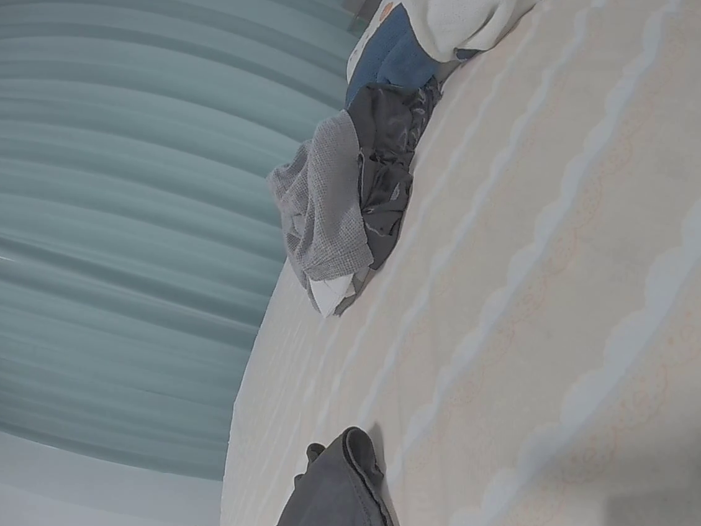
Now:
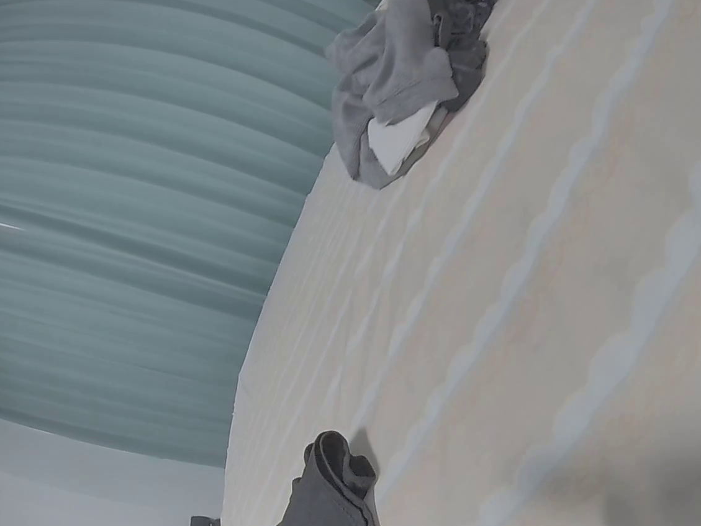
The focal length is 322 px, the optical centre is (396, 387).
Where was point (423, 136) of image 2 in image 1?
[350, 291]
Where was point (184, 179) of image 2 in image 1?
[177, 217]
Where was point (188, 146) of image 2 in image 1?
[179, 186]
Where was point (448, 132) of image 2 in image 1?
[367, 296]
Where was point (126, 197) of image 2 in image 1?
[123, 234]
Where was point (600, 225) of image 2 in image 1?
[407, 506]
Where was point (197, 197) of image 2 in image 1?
[191, 235]
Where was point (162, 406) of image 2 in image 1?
[163, 425]
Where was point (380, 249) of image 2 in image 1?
[318, 389]
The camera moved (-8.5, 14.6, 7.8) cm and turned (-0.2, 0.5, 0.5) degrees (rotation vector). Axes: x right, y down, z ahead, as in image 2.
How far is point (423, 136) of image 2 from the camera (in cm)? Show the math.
In image 1: (350, 291)
Lens distortion: too large to triangulate
Depth by eye ≈ 27.4 cm
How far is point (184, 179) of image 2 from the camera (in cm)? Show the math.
In image 1: (177, 217)
Lens distortion: too large to triangulate
Depth by eye ≈ 111.9 cm
